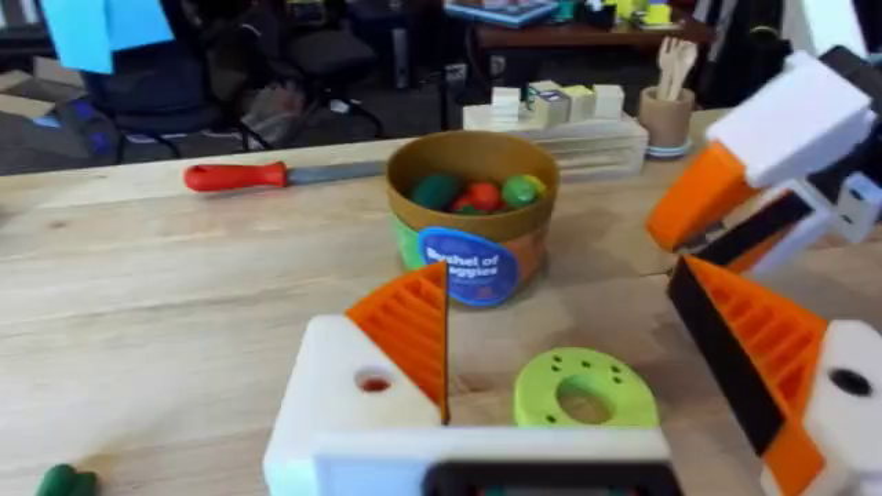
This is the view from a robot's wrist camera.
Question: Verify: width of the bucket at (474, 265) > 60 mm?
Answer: Yes.

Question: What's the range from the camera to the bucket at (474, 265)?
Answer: Around 0.368 m.

